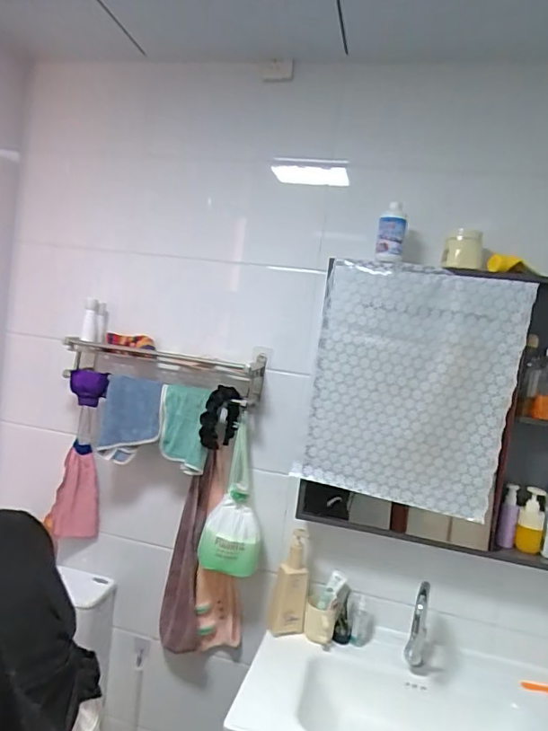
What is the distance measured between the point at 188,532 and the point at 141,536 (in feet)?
0.61

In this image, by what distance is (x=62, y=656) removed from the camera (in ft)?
2.60

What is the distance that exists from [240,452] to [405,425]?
18.51 inches

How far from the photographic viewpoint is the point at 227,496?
1.40 m

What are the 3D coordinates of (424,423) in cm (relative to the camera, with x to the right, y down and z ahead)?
(36.6, 14.1, 123.3)

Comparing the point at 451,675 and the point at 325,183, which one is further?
the point at 325,183

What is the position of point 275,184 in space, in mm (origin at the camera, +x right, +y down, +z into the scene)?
(7, -926, 2593)

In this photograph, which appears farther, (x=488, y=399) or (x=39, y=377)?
(x=39, y=377)

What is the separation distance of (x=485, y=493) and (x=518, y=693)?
493 millimetres

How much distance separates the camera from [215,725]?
4.914 feet

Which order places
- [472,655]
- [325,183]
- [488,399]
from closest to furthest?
1. [488,399]
2. [472,655]
3. [325,183]

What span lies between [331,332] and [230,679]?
107.7cm

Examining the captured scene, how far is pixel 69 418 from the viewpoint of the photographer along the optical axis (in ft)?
5.14

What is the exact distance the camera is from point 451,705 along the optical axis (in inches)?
47.54

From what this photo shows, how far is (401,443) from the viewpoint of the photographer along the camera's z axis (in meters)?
1.25

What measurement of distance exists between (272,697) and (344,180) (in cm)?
205.4

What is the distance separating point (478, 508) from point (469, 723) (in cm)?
48.9

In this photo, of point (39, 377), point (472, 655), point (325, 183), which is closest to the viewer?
point (472, 655)

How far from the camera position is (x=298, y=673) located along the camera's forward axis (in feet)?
4.27

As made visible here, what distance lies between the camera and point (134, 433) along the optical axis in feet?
4.58

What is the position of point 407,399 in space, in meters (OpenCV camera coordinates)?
(0.326, 0.082, 1.240)

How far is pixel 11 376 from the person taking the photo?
1634 mm
